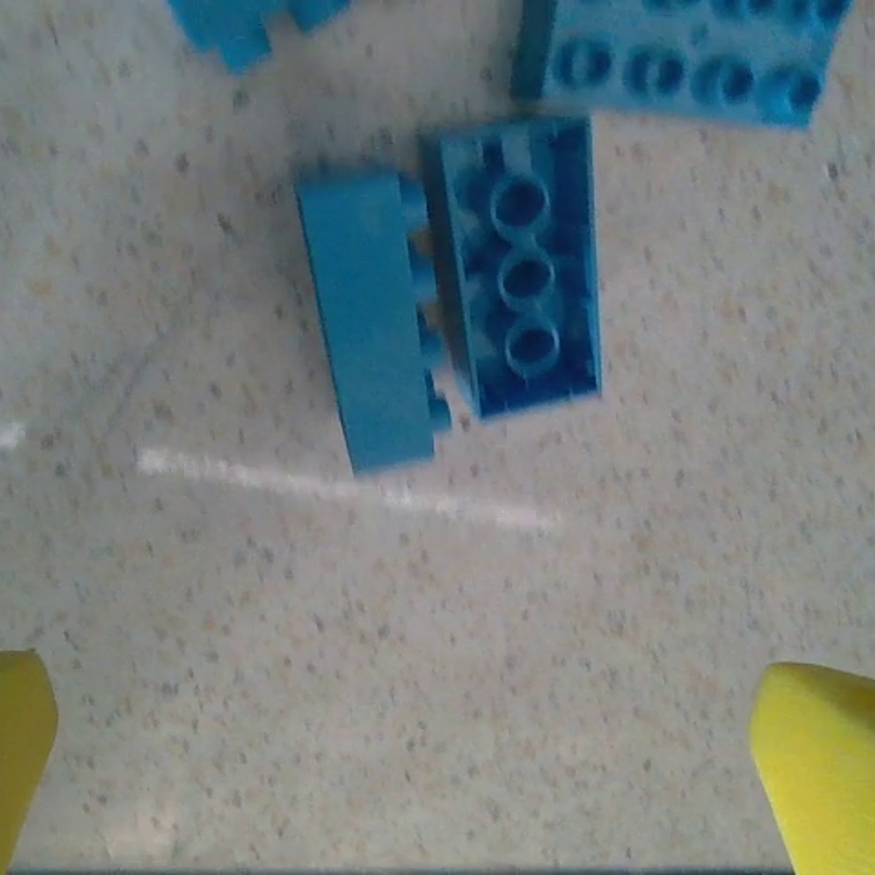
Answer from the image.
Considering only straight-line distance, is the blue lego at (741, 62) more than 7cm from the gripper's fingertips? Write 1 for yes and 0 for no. 1
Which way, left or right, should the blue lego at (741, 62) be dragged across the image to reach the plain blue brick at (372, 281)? left
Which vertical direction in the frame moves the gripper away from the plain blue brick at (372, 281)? down
